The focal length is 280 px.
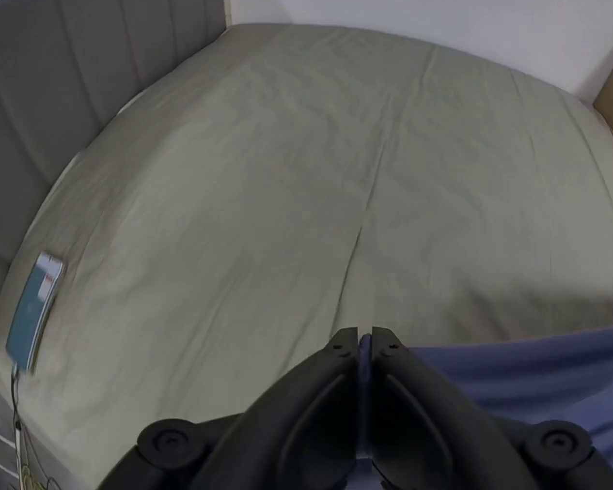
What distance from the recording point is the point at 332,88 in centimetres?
46.8

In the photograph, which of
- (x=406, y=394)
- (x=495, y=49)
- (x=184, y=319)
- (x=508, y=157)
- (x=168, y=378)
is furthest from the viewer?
(x=495, y=49)

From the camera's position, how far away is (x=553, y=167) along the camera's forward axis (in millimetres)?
357

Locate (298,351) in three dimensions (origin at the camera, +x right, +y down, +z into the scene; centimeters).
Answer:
(-1.0, 9.6, 24.0)

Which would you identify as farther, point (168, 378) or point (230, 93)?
point (230, 93)

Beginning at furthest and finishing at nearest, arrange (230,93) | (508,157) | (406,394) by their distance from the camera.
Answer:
1. (230,93)
2. (508,157)
3. (406,394)

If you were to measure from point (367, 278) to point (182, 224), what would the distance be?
8.73 inches

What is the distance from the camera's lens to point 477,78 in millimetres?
535

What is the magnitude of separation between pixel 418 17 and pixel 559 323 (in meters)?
0.93

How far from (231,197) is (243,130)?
0.14 m

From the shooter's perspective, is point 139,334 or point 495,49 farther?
point 495,49

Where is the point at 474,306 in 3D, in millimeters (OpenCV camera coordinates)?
(172, 70, 249)

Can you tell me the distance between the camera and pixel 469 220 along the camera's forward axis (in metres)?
0.30

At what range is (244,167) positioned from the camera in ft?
1.18

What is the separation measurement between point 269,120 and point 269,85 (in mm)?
130

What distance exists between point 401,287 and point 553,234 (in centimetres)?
26.2

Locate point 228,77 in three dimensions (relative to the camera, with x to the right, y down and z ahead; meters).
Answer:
(-0.184, -0.348, 0.508)

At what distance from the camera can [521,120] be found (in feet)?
1.42

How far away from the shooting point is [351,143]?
1.247 feet

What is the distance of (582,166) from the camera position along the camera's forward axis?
0.36 metres

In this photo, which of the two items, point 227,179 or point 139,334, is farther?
point 227,179

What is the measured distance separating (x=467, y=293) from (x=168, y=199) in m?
0.38

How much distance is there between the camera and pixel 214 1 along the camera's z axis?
607 mm
